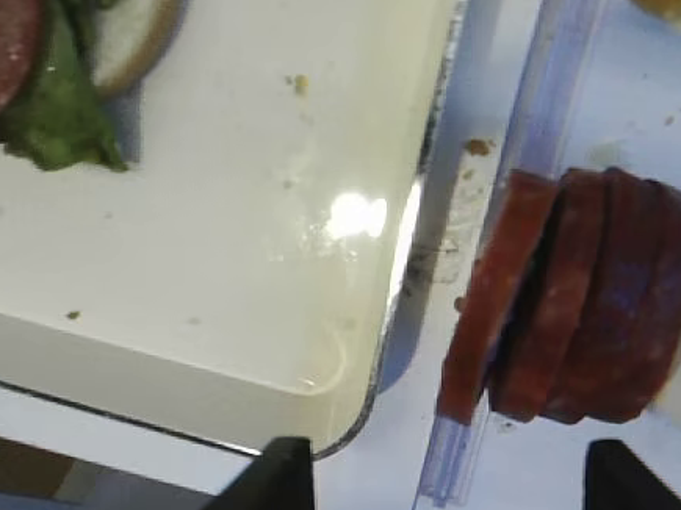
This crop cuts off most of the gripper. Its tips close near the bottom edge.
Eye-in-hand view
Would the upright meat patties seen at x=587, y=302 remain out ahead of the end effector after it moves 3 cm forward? yep
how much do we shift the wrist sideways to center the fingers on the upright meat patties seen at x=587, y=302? Something like 3.0 cm to the right.
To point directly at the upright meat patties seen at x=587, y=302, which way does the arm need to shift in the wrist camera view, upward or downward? Move up in the image.
